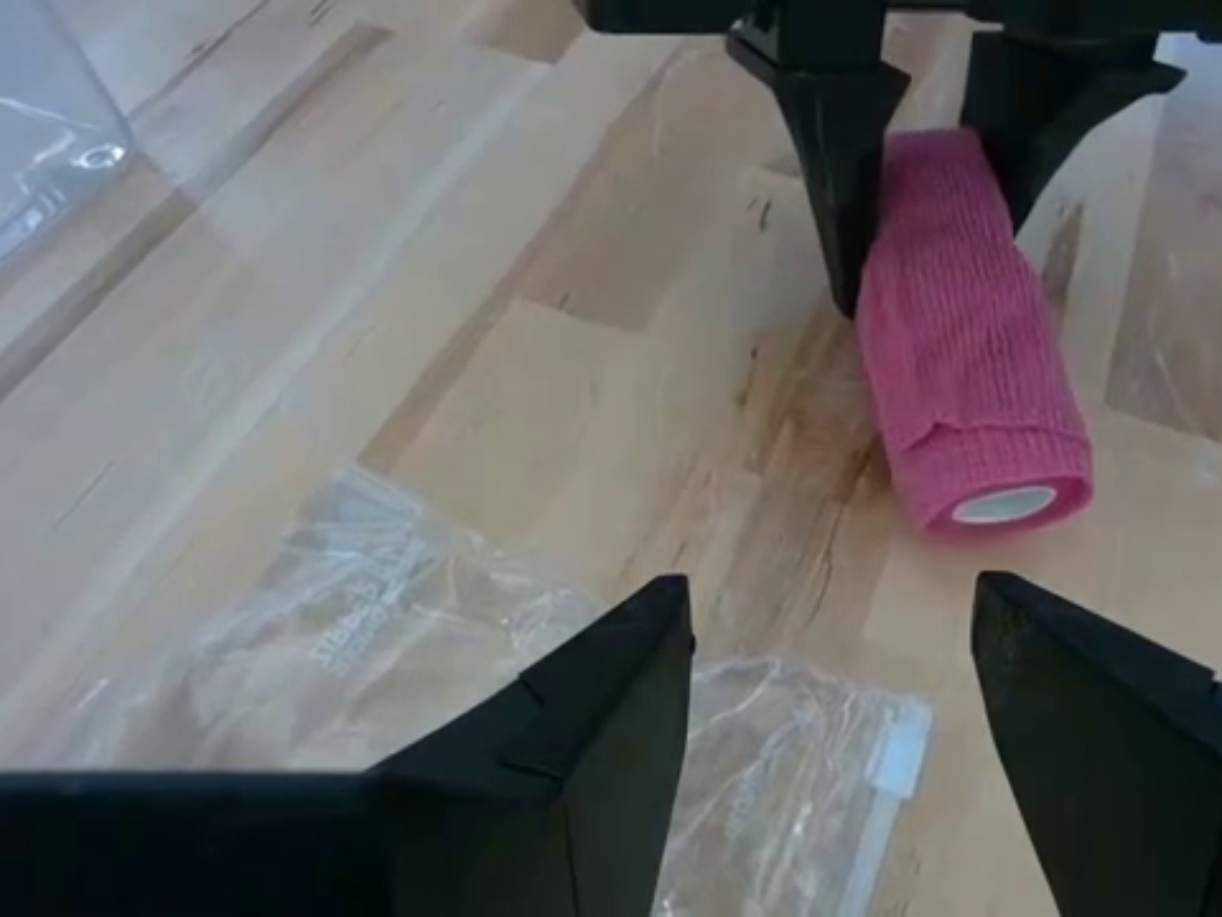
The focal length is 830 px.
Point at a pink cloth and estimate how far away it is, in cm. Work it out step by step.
Position in the image: (978, 419)
Endpoints: (863, 356), (1048, 311)
Apparent span = √((1048 − 863)² + (356 − 311)²) = 190 px
Physical span ≈ 4.7 cm
Distance = focal length × physical span ÷ apparent span = 830 × 4.7 ÷ 190 = 20.5 cm
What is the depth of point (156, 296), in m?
0.259
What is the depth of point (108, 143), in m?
0.285
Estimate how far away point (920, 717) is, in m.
0.194
